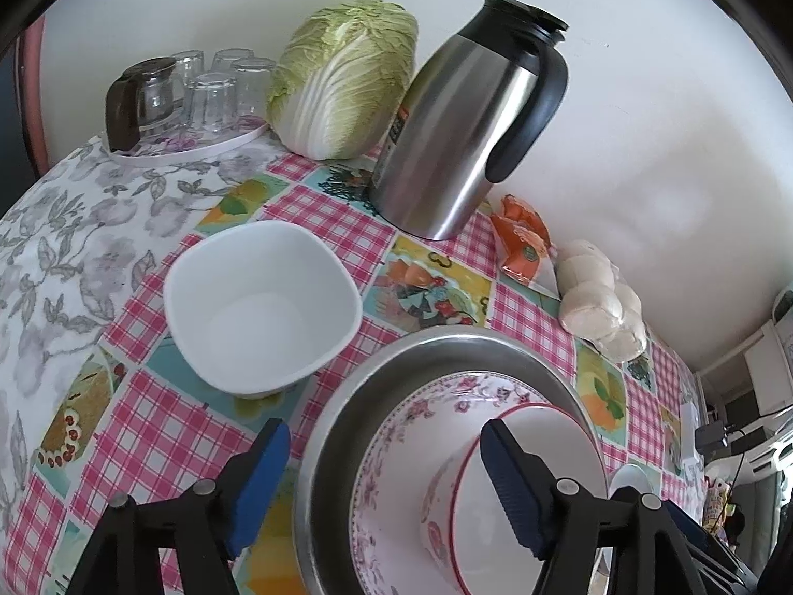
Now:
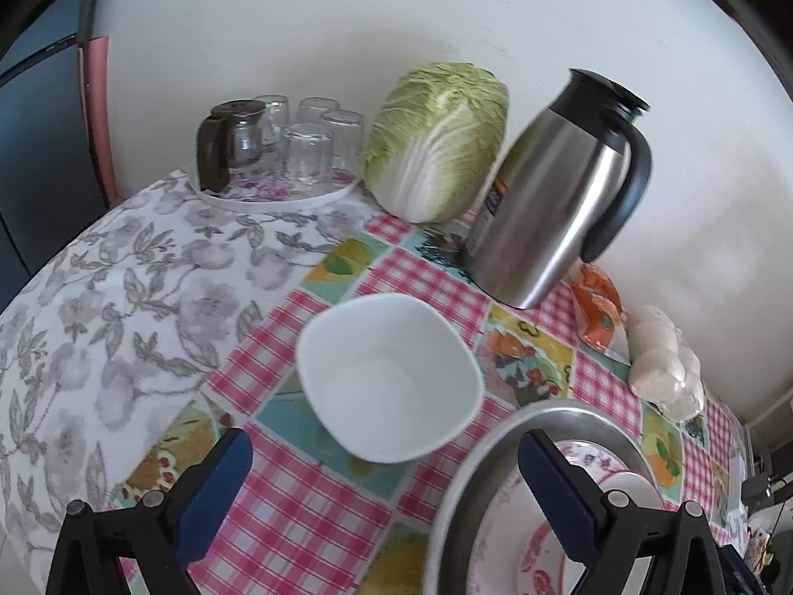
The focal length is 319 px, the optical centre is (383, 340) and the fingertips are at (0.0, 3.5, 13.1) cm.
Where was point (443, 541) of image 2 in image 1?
[313, 481]
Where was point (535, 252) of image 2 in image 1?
[444, 179]
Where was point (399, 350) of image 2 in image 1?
[274, 280]
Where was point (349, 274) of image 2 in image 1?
[244, 214]
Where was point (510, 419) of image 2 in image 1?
[395, 344]
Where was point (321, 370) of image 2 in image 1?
[190, 308]
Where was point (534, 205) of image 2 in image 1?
[441, 130]
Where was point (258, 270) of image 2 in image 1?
[156, 220]
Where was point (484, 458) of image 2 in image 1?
[361, 387]
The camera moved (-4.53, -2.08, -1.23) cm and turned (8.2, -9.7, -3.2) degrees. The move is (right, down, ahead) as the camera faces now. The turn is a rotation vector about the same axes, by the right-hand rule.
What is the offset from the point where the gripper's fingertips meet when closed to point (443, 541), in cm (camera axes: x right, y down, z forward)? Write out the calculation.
Match in image 1: (313, 481)
Lens distortion: too large to triangulate
Depth by eye ~ 13.9 cm
Right of the camera ~ 3.1 cm
Down from the camera ~ 10.4 cm
Offset = (right, down, depth) - fingertips = (3.1, 10.4, 13.9) - (0.0, 3.5, 13.1) = (3.1, 6.9, 0.8) cm
Between the fingers? no
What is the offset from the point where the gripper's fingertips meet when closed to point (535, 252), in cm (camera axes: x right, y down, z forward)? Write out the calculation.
Match in image 1: (444, 179)
Lens distortion: too large to triangulate
Depth by eye ~ 29.1 cm
Right of the camera ~ 15.7 cm
Down from the camera ~ -9.1 cm
Offset = (right, down, depth) - fingertips = (15.7, -9.1, 29.1) - (0.0, 3.5, 13.1) = (15.7, -12.6, 16.0) cm
Between the fingers? no
